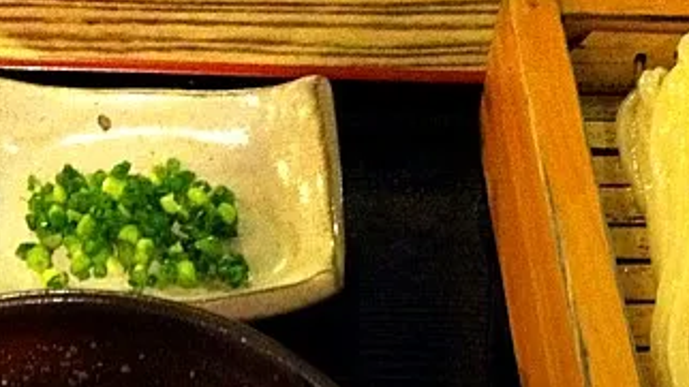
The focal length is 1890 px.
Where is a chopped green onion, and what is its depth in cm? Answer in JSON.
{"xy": [133, 227], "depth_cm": 51.8}
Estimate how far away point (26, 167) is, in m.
0.55
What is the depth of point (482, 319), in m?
0.55
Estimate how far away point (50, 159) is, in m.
0.55
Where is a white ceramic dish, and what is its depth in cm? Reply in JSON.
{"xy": [142, 133], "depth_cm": 55.5}
